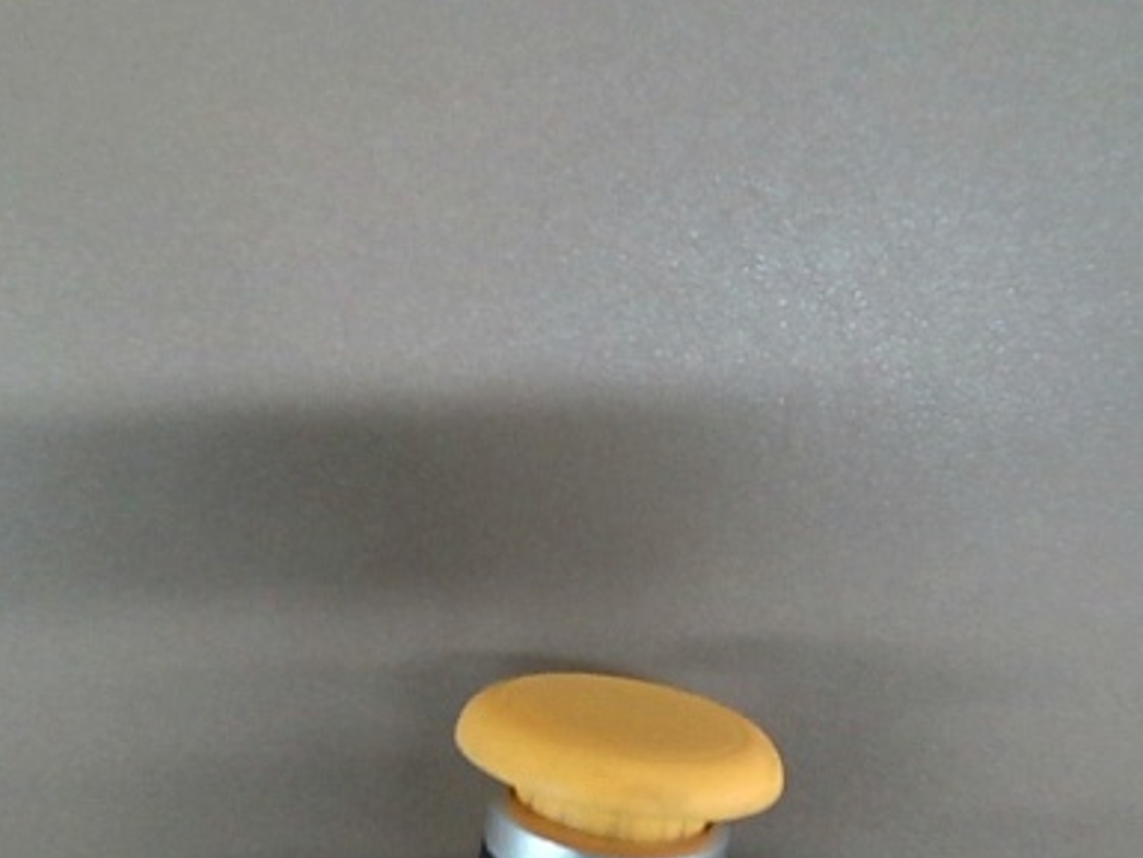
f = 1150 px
Q: Please, the length of the orange-yellow cap? No need to be exact.
A: Probably 4 centimetres.
Q: Let me know the depth of the orange-yellow cap. No need to be exact.
A: Close to 13 centimetres.
